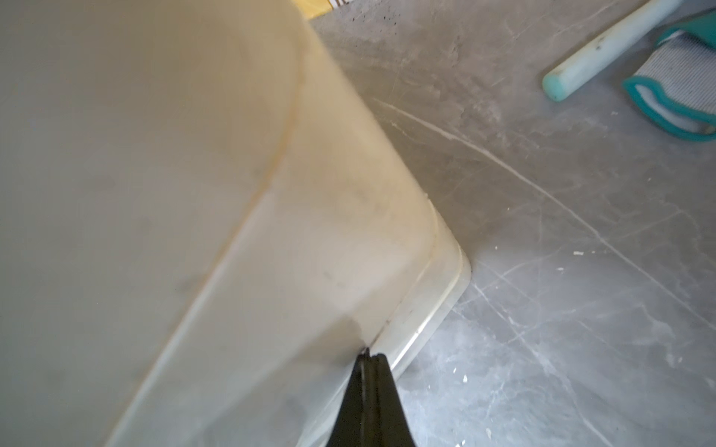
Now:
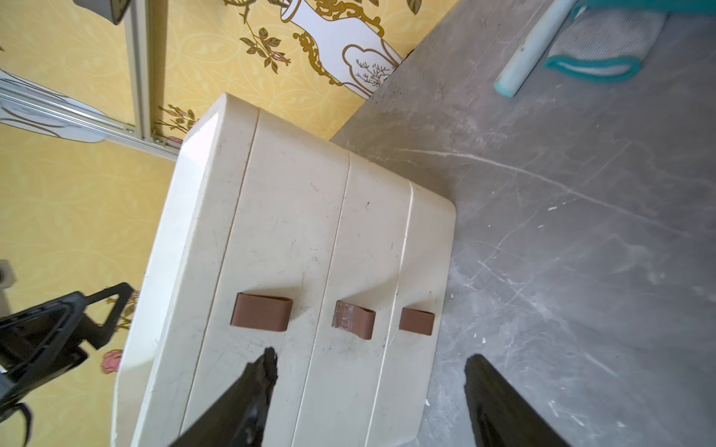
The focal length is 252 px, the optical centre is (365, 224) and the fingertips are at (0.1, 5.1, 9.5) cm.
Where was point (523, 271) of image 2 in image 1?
[530, 314]
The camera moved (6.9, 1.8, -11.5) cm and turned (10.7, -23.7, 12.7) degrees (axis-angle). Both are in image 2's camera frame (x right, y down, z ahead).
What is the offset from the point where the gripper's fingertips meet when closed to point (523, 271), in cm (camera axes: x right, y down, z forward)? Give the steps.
Same point in image 1: (530, 314)
Lens distortion: small
With the camera's turn undone = (530, 314) rotated by (-10.7, 23.7, -12.7) degrees = (832, 362)
Parallax in x = 832 - 523 = 309 px
Pixels from centre = 832 - 365 = 467 px
Depth = (focal length × move right - pixels from centre × move ahead) / parallax = (252 × 6.9 - 467 × (-11.5)) / 309 = (1738.8 - (-5370.5)) / 309 = 7109.3 / 309 = 23.0 cm
Right of the camera ≈ 14.4 cm
Down from the camera ≈ 4.0 cm
From the fingertips = (right, down, depth) - fingertips = (14.4, 4.0, 23.0) - (0.1, 5.1, 9.5) = (14.3, -1.1, 13.5) cm
Between the fingers? no
